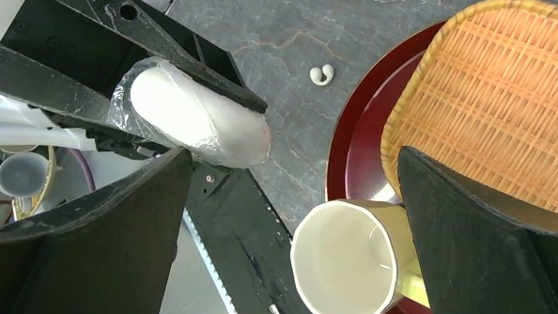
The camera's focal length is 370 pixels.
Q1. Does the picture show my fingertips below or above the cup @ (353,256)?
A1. above

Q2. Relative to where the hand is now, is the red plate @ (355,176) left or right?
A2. right

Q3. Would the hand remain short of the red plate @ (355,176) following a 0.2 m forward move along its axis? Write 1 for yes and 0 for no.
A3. 0

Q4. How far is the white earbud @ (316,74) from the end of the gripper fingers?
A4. about 0.282 m

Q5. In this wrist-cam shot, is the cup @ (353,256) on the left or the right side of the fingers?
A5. right

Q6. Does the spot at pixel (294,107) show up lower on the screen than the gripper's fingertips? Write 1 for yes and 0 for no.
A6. 0

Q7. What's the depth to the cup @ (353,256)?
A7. about 0.300 m

